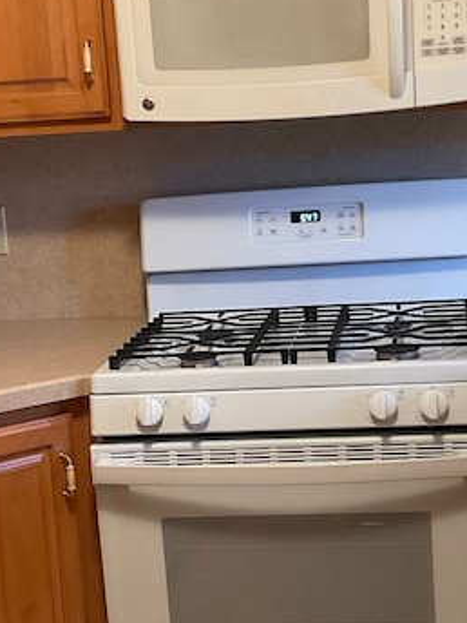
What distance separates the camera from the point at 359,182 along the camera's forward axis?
2.79 m

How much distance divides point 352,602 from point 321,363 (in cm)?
44

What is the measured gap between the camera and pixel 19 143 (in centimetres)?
289

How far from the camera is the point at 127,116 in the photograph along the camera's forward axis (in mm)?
2490

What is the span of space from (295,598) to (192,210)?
0.85 meters

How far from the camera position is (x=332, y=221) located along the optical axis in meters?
2.68

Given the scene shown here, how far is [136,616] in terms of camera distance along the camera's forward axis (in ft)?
7.78

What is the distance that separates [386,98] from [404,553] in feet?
2.70

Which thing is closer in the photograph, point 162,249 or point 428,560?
point 428,560

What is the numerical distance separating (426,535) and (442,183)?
77 cm

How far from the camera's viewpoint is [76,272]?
293cm

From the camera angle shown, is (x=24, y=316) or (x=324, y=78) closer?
(x=324, y=78)

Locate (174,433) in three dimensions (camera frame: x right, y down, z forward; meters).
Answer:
(-0.10, 0.22, 2.29)

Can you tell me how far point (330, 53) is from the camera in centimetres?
241

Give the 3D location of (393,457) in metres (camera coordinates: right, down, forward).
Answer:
(0.28, 0.25, 2.23)

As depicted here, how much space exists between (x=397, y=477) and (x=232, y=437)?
0.98 feet

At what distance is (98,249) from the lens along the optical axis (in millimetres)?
2915

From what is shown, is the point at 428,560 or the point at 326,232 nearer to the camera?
the point at 428,560

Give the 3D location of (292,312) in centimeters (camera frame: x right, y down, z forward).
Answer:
(12, 0, 267)

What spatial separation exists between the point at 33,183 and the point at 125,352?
0.67 m

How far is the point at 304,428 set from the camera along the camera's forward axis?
7.38ft
